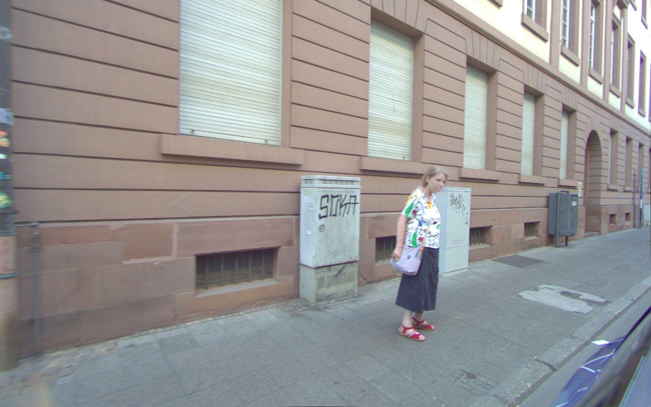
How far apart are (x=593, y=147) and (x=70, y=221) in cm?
1610

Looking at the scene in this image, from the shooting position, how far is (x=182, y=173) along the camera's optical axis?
343 cm

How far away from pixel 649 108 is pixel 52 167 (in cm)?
2394

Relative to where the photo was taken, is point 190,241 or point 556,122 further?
point 556,122

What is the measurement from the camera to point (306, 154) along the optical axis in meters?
4.34

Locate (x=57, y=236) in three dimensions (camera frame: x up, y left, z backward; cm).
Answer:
(-29, 218, -278)

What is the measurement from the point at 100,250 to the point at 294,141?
92.0 inches

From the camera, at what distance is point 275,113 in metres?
4.36

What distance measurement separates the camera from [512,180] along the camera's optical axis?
315 inches

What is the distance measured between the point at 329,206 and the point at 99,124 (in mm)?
2439

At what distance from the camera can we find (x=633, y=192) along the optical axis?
15.5 meters

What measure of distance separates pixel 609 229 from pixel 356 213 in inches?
540

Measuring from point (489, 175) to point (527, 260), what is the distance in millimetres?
1915

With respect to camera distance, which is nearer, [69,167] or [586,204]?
[69,167]

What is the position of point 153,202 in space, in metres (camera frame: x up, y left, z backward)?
(-0.03, 1.63, -3.26)

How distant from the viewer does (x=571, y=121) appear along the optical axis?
1090 cm

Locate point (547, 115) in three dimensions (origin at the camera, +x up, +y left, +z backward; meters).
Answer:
(2.20, -6.15, -9.14)

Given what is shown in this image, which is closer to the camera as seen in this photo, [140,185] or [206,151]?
[140,185]

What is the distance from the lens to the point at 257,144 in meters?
3.85

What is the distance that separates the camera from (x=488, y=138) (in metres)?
7.65

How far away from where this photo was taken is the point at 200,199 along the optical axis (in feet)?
11.6

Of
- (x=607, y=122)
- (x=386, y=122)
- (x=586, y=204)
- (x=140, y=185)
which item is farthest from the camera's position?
(x=607, y=122)

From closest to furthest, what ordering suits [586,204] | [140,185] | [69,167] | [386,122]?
[69,167], [140,185], [386,122], [586,204]
